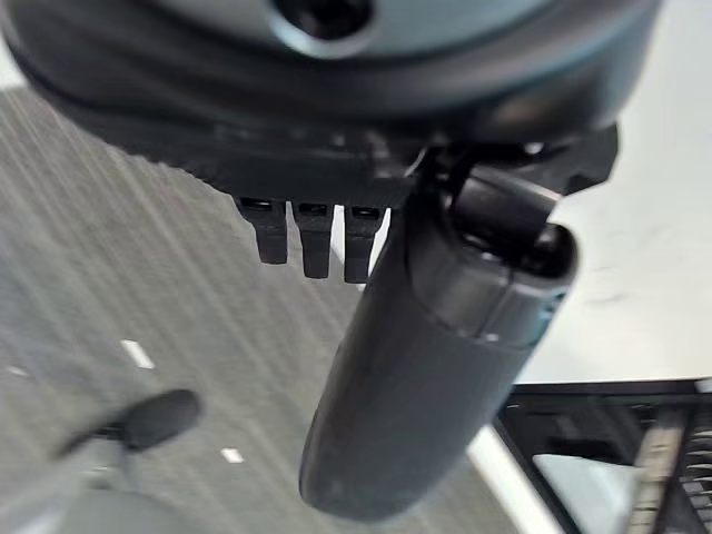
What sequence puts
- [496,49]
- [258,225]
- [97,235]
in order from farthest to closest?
[97,235]
[258,225]
[496,49]

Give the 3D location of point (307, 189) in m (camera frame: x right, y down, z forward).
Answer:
(-0.015, -0.021, 0.077)

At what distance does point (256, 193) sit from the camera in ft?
0.266

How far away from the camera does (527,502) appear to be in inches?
27.12

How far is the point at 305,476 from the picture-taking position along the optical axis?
97mm

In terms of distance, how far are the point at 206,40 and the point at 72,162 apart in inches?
27.71

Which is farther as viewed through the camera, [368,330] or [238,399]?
[238,399]

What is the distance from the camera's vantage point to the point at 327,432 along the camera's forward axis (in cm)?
8.1

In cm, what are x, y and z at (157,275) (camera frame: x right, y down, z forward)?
(-36.1, -0.8, 57.1)

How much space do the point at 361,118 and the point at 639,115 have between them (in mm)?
332

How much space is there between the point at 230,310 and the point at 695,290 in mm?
625

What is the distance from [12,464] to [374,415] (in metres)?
0.641

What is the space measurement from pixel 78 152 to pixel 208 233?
0.752 feet

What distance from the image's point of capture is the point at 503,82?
4.5 centimetres

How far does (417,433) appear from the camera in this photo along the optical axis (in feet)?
0.231

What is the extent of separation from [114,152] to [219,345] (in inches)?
14.74

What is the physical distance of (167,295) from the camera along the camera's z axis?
570 millimetres

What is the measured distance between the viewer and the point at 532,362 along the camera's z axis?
50.7cm

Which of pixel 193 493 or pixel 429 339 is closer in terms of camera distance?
pixel 429 339

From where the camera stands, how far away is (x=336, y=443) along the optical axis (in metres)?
0.079

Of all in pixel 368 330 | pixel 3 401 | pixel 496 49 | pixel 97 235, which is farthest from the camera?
pixel 97 235

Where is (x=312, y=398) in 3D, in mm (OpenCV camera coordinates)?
(-112, 223, 635)

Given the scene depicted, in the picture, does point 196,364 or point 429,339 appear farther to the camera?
point 196,364
